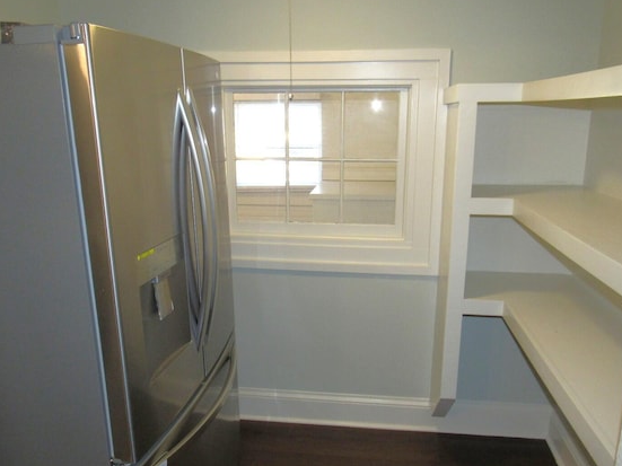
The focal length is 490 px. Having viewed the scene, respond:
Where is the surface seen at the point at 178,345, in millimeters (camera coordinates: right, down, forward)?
(-388, 332, 1416)

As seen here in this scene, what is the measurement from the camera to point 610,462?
39.0 inches

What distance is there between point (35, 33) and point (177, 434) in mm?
1106

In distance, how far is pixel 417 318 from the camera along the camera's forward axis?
91.2 inches

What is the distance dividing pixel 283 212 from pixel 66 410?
1.36m

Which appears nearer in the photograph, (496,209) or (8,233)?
(8,233)

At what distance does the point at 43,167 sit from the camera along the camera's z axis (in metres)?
1.07

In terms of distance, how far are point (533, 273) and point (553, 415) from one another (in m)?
0.71

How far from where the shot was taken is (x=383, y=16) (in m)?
2.03

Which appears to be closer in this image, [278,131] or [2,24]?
[2,24]

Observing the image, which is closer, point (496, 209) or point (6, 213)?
point (6, 213)

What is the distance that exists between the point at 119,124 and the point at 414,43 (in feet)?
4.56

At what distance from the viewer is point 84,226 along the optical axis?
1.09m

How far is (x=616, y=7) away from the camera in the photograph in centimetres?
182

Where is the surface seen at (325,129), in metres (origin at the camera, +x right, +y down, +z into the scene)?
(0.07, -0.48, 2.27)

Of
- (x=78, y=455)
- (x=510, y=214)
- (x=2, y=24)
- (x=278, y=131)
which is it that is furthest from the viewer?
(x=278, y=131)

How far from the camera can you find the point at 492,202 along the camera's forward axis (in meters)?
1.81

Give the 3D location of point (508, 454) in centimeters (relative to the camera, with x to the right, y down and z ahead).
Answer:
(92, 103, 227)

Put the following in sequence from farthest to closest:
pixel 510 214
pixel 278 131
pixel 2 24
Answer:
pixel 278 131
pixel 510 214
pixel 2 24

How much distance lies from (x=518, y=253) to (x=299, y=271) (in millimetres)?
1003

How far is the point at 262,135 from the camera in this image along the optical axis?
2.30m

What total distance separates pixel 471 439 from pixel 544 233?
136cm

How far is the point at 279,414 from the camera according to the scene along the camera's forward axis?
2515 millimetres
